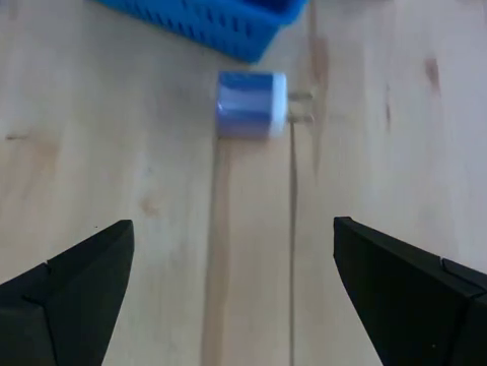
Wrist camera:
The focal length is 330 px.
(1) sideways move needed to align with the small blue-and-white block (cm)? Digits only. Count left as positive.
Solution: -1.0
(2) The small blue-and-white block: still ahead of the fingertips after they advance 10 centimetres in the direction they face?
Solution: No.
